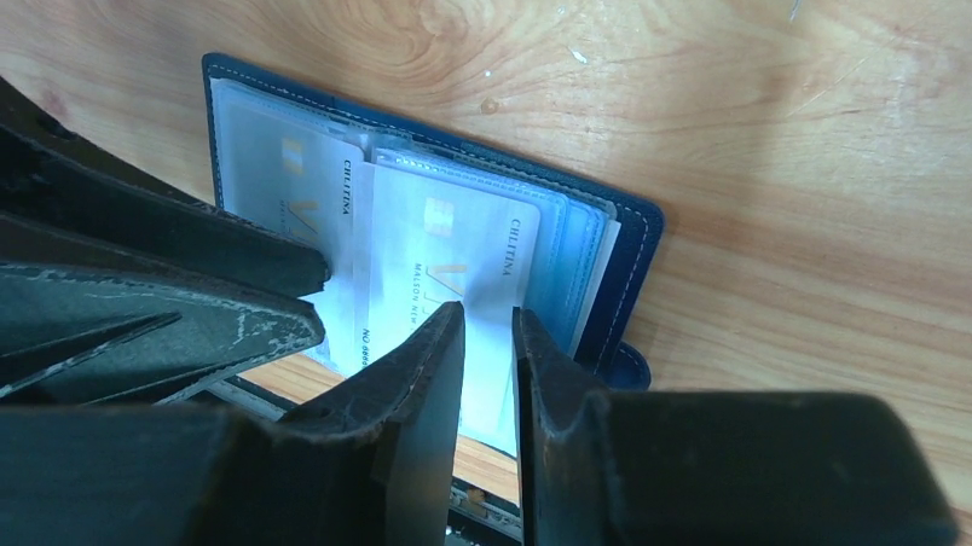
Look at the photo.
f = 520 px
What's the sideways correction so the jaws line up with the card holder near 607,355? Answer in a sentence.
To line the gripper up with the card holder near 607,355, it needs to move 3.4 centimeters right.
